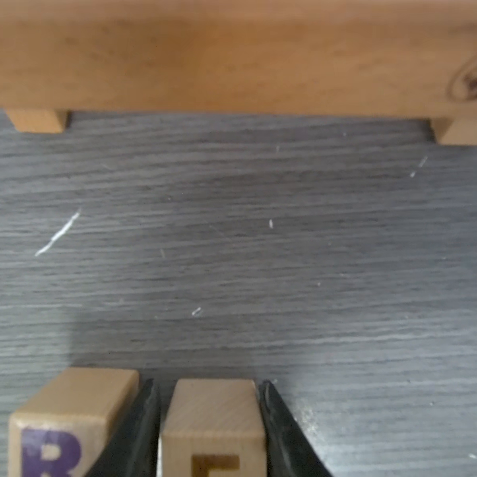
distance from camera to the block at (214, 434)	2.9in
